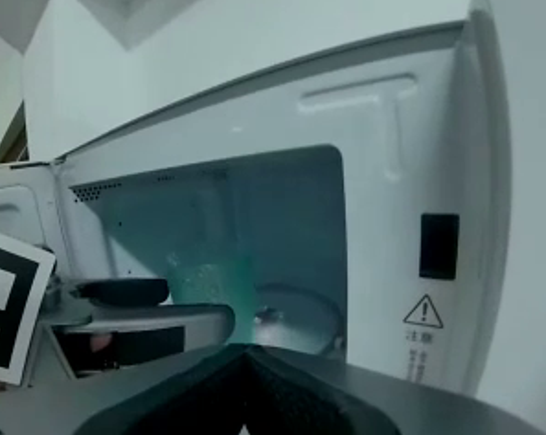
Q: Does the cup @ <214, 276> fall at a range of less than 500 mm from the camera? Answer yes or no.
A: Yes
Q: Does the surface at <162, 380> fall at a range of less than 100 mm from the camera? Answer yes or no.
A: Yes
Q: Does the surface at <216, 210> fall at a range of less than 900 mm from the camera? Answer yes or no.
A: Yes
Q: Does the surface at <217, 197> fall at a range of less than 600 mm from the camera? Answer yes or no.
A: Yes
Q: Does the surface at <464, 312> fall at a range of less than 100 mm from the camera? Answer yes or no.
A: Yes
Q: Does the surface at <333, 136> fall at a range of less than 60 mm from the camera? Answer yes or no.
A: No
